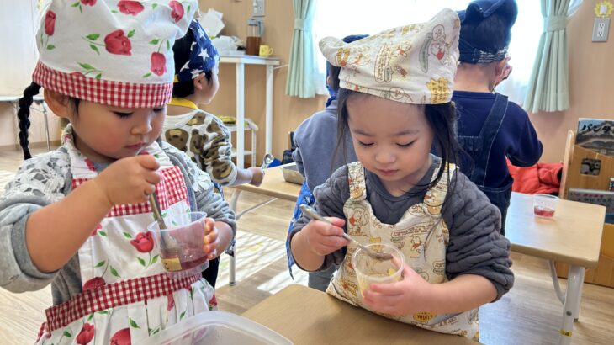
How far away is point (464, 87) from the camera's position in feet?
5.00

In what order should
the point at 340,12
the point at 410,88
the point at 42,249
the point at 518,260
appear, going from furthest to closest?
1. the point at 340,12
2. the point at 518,260
3. the point at 410,88
4. the point at 42,249

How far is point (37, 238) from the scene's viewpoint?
0.63 m

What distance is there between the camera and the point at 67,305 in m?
0.81

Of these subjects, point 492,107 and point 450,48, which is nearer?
point 450,48

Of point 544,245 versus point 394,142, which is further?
point 544,245

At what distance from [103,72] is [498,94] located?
1.25m

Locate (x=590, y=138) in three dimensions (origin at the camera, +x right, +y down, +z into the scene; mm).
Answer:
(1799, -216, 2867)

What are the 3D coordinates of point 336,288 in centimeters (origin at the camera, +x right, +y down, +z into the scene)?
(6, 25, 98)

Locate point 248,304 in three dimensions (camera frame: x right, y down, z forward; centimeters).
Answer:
(-32, 72, 246)

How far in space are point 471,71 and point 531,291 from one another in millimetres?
1729

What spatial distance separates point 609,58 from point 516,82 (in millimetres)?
632

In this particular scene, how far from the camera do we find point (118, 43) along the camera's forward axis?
2.47 feet

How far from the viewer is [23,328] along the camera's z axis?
210 cm

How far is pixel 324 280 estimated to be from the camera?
5.91ft

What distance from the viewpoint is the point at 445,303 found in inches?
31.2

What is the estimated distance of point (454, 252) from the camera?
2.87ft

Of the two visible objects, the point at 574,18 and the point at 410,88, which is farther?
the point at 574,18

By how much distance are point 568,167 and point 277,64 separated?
10.1ft

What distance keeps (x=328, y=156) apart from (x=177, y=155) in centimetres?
76

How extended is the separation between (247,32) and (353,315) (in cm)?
456

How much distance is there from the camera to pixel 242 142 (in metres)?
4.63

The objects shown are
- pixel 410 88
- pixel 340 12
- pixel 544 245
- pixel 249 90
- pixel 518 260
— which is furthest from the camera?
pixel 249 90
